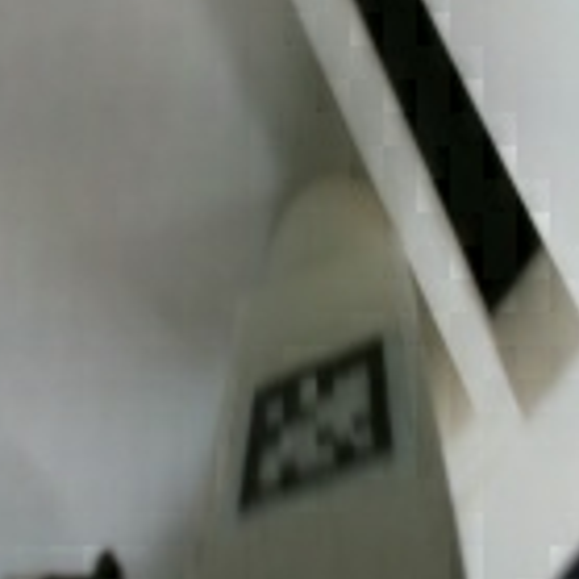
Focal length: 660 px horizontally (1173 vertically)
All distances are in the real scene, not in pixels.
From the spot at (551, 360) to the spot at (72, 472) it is 10.6 cm.
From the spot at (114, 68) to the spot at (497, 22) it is 7.6 cm.
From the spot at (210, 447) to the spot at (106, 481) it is 2.5 cm.
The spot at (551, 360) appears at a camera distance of 11.8 cm.
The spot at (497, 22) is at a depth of 10.3 cm.
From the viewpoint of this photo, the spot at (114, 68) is 13.5 cm away.
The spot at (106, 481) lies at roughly 15.5 cm from the camera.
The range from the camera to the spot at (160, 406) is 15.1 cm.
